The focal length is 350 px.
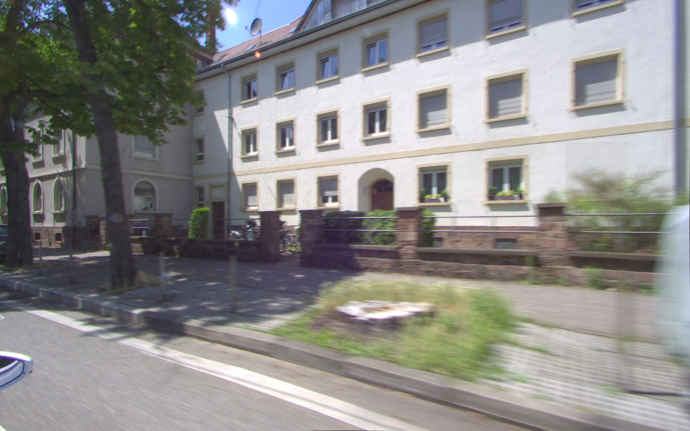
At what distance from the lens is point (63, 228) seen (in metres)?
19.4

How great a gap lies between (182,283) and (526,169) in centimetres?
1160

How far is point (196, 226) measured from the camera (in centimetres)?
1348

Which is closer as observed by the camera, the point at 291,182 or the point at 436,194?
the point at 436,194

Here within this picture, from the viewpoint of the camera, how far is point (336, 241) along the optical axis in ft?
34.3

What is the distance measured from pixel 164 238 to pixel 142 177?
7918mm

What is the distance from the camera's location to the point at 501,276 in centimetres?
747

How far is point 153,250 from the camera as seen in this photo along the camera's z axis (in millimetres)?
14571

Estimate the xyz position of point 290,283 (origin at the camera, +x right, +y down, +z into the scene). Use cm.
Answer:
(-121, 129, 775)

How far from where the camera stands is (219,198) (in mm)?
21483

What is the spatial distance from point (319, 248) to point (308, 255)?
1.42 feet

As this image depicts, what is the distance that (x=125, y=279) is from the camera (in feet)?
24.5

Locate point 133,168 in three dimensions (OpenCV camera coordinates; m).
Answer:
(-11.84, -2.89, 19.73)

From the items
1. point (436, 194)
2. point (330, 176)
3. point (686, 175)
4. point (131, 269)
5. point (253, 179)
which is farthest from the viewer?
point (253, 179)

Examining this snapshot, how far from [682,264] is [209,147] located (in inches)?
899

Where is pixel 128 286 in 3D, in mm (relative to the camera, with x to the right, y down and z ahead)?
(-4567, 1302, 7422)

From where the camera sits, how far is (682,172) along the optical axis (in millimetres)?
10426

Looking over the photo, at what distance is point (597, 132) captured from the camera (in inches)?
452

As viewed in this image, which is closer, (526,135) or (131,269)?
(131,269)

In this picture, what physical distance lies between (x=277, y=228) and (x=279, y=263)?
3.78 feet

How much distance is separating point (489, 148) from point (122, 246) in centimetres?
1212

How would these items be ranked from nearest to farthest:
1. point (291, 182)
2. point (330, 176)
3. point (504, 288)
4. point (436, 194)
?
point (504, 288) → point (436, 194) → point (330, 176) → point (291, 182)

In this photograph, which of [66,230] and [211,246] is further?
[66,230]
